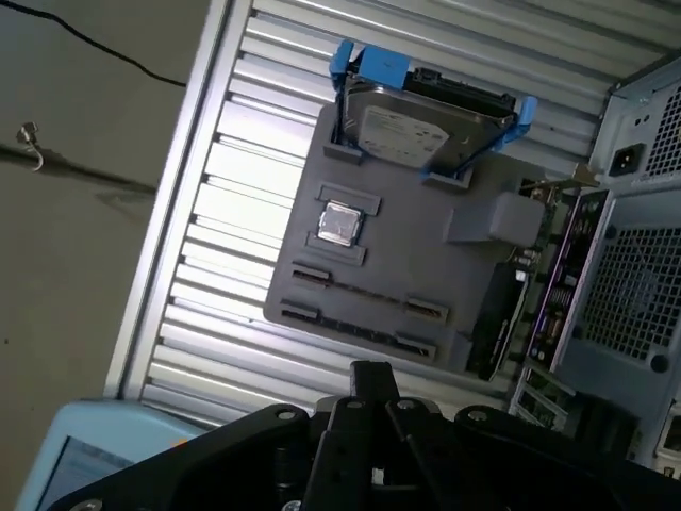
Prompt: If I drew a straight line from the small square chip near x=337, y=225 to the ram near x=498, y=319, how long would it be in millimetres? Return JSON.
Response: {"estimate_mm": 155}

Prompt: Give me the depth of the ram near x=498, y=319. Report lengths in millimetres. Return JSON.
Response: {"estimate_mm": 323}

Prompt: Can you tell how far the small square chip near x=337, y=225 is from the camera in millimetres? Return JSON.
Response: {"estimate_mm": 374}

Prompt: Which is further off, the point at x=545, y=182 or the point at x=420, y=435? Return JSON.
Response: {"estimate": "point at x=545, y=182"}

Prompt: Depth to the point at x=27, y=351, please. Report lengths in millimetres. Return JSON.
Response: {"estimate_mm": 1215}

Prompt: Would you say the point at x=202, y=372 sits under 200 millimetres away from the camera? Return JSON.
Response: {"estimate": false}

